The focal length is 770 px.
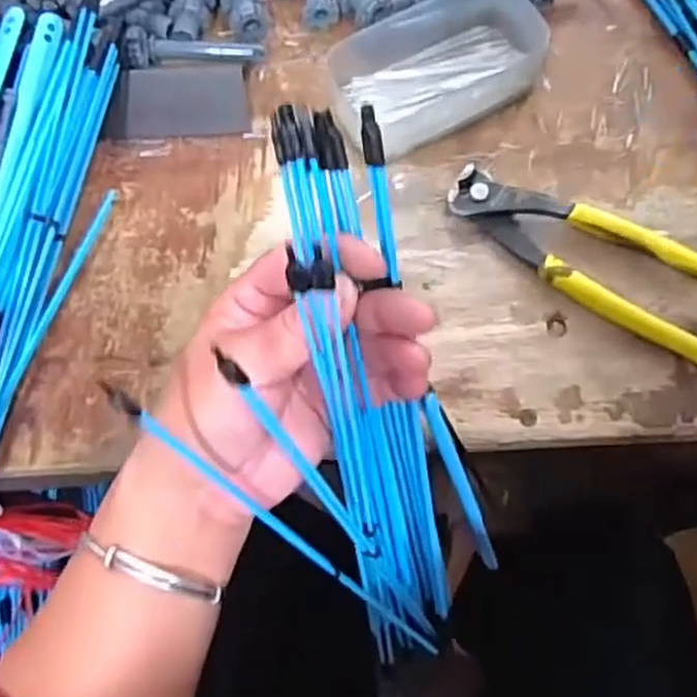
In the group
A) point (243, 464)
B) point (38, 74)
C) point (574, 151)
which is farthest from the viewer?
point (574, 151)

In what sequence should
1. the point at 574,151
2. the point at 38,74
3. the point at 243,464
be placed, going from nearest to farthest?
the point at 243,464
the point at 38,74
the point at 574,151

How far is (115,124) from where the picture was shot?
0.432 m

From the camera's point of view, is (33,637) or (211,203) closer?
(33,637)

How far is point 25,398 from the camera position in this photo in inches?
15.09

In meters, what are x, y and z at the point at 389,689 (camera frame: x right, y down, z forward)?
(0.056, 0.463, 1.077)

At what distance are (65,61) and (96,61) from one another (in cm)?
2.0

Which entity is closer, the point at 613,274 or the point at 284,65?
the point at 613,274

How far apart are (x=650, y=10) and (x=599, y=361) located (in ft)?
0.750

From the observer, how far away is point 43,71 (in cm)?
37.4

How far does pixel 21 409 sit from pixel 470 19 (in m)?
0.326

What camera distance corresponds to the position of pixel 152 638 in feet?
0.973

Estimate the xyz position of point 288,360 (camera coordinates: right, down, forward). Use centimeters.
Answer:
(-2.2, 0.3, 28.0)

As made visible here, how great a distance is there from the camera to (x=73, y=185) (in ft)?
1.295

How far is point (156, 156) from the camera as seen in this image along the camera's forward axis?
17.02 inches

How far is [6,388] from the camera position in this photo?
1.234ft

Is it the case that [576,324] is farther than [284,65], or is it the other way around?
[284,65]

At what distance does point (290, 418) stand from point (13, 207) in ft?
0.588

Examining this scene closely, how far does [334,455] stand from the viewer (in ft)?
1.056

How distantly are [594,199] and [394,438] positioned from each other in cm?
18.1

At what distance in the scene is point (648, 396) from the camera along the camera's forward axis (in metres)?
0.368

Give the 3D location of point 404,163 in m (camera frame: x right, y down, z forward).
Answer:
(0.031, -0.104, 0.422)

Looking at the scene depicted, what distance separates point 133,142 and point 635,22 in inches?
12.14
